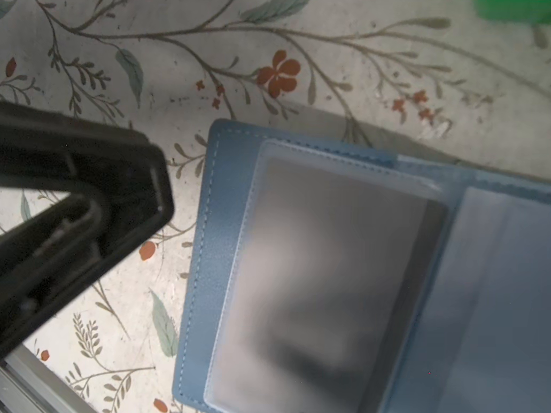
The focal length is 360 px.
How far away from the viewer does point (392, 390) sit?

11.4 cm

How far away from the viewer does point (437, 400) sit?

10.9 cm

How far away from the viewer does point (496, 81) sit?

11.0 cm

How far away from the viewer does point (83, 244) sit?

6.4 cm

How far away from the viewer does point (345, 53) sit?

12.5 cm

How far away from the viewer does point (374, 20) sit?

12.1 cm

